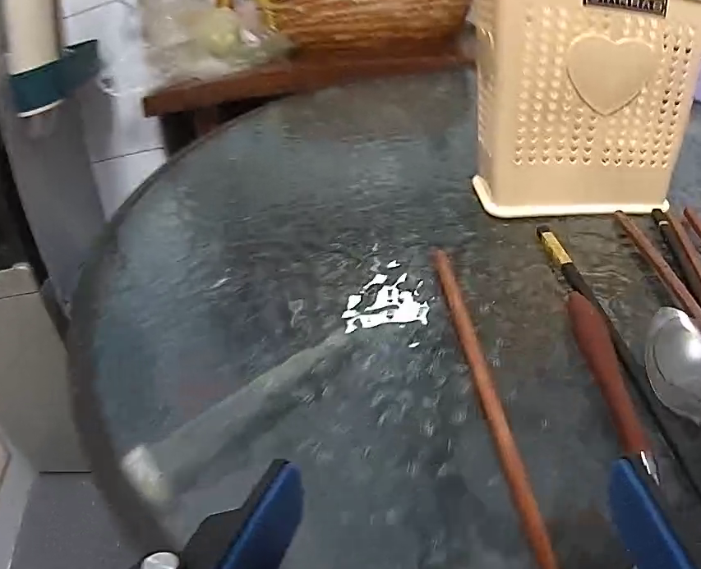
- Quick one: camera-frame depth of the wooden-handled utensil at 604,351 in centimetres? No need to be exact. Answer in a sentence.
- The wooden-handled utensil at 604,351 lies at roughly 19 cm from the camera.
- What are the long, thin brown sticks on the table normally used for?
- Picking up food to eat
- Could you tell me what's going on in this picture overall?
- A dark, shiny table with a curved edge holds several chopsticks, a metal spoon and a wooden-handled utensil, with a cream perforated holder standing behind them. A woven basket and a plastic bag sit in the background. The blue-tipped fingers of a gripper show at the bottom of the view.
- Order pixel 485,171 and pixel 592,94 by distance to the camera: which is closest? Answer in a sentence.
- For pixel 485,171 versus pixel 592,94, closer to the camera is pixel 592,94.
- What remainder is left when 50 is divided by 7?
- The remainder is 1, because 7 times 7 is 49.
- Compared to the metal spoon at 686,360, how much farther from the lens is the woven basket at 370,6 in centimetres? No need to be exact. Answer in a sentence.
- Relative to the camera, the woven basket at 370,6 is deeper than the metal spoon at 686,360 by 55 cm.
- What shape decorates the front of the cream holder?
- Heart
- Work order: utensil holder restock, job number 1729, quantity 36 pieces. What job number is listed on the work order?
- The job number is 1729.
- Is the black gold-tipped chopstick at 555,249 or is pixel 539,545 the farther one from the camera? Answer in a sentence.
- In this photo, of the black gold-tipped chopstick at 555,249 and pixel 539,545, the more distant one is the black gold-tipped chopstick at 555,249.
